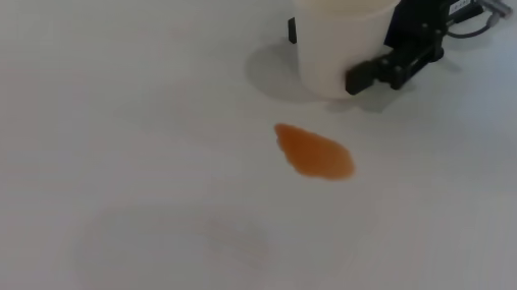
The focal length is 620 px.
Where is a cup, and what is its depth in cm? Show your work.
Pixel: (345, 34)
Edge pixels: (294, 6), (383, 41)
Size in pixels = sqrt((383 - 294)^2 + (41 - 6)^2) = 96 px
Real size: about 6.2 cm
Distance from the camera = focal length * real size / size in pixels = 620 * 6.2 / 96 = 40.0 cm
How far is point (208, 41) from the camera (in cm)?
48.5
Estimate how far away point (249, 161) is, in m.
0.384
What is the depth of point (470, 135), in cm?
42.2
